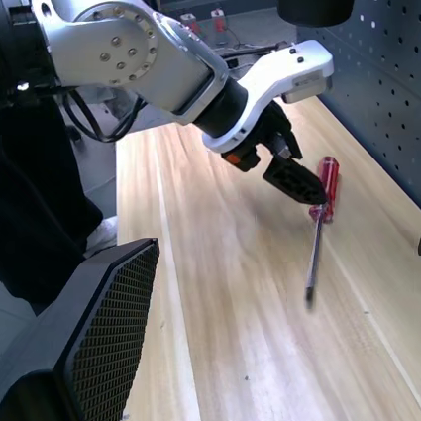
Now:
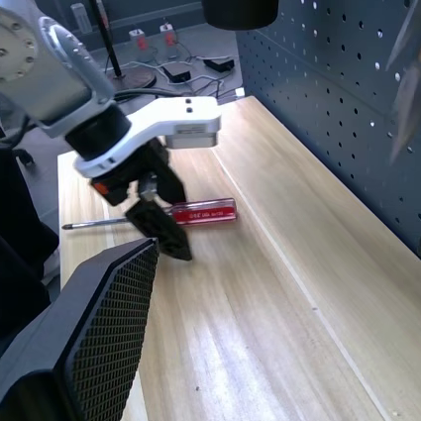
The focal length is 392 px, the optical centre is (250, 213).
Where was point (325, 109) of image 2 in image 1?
[388, 110]
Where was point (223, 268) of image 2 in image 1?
[275, 263]
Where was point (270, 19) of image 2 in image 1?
[345, 17]
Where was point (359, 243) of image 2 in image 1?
[414, 249]
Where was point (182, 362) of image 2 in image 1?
[232, 351]
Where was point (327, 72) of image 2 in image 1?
[396, 73]
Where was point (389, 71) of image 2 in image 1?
out of view
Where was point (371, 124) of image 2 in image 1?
out of view
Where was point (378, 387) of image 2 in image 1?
out of view
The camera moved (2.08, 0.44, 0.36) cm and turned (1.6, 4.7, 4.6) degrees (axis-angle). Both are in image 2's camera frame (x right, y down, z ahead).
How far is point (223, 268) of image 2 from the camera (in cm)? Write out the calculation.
In image 1: (275, 263)
Lens distortion: small
With the camera's turn undone = (275, 263) rotated by (-1.6, -4.7, -4.6) degrees = (247, 273)
Disparity in x = 247 - 223 = 24 px
Pixels from centre = 247 - 250 = -3 px
Depth = (focal length · move right - pixels from centre · move ahead) / disparity = (392 · 2.08 - (-3) · 0.36) / 24 = (815.36 - (-1.08)) / 24 = 816.44 / 24 = 34.0 cm
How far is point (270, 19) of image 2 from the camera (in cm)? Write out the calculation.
In image 1: (345, 17)
Lens distortion: small
With the camera's turn undone = (345, 17) rotated by (-1.6, -4.7, -4.6) degrees = (296, 28)
Disparity in x = 296 - 270 = 26 px
Pixels from centre = 296 - 250 = 46 px
Depth = (focal length · move right - pixels from centre · move ahead) / disparity = (392 · 2.08 - 46 · 0.36) / 26 = (815.36 - 16.56) / 26 = 798.8 / 26 = 30.7 cm
